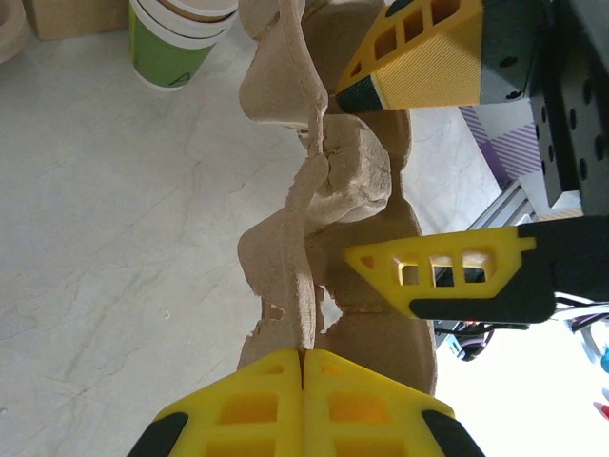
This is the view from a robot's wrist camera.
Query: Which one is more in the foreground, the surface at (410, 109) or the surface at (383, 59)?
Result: The surface at (383, 59).
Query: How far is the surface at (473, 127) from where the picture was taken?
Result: Approximately 72.3 cm.
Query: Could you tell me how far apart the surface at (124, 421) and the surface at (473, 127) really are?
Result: Approximately 73.2 cm.
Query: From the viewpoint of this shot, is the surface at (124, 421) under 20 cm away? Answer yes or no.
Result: No.
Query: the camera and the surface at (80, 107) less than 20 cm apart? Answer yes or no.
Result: No.
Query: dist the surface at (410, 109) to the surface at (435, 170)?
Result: Approximately 10.5 cm.
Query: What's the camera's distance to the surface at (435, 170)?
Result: Approximately 59.6 cm.
